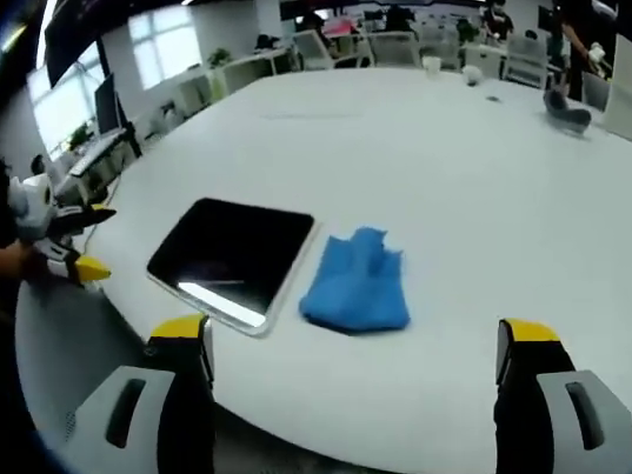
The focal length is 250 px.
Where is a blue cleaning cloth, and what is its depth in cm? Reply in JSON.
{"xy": [354, 295], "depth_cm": 20.7}
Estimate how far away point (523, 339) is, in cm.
7.2
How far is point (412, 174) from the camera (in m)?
0.360
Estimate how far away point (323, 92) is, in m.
0.755
